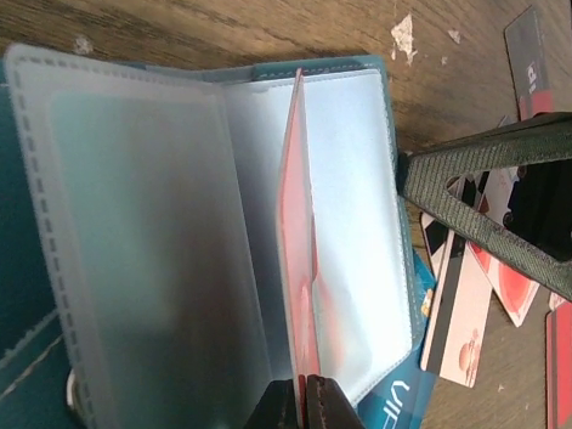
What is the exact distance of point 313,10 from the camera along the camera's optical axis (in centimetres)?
14.3

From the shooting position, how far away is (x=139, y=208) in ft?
0.257

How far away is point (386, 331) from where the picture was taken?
149 millimetres

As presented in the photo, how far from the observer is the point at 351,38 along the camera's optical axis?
15.6 centimetres

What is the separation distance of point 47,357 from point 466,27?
8.32 inches

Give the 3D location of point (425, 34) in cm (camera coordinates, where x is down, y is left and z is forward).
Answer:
(-7.1, -5.5, 18.9)

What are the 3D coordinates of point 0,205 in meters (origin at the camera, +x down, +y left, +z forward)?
(-0.001, 0.049, 0.083)

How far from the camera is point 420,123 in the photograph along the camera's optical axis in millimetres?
187

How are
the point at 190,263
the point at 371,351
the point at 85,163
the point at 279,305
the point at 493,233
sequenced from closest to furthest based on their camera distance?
the point at 85,163
the point at 190,263
the point at 279,305
the point at 371,351
the point at 493,233

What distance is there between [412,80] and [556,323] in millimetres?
225

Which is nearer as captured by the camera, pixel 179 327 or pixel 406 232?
pixel 179 327

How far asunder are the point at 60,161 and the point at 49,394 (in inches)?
1.80

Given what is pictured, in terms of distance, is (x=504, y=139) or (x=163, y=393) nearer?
(x=163, y=393)

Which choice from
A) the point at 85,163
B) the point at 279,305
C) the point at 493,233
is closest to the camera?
the point at 85,163

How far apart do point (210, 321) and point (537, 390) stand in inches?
10.79

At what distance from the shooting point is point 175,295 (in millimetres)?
86

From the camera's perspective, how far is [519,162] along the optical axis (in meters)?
0.156

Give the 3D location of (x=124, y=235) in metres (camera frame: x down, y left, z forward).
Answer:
(0.003, 0.025, 0.076)

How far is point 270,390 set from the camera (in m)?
0.083

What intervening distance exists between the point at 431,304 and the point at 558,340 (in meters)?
0.183

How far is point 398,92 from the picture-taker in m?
0.175

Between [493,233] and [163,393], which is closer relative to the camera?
[163,393]

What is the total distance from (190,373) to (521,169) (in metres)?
0.169
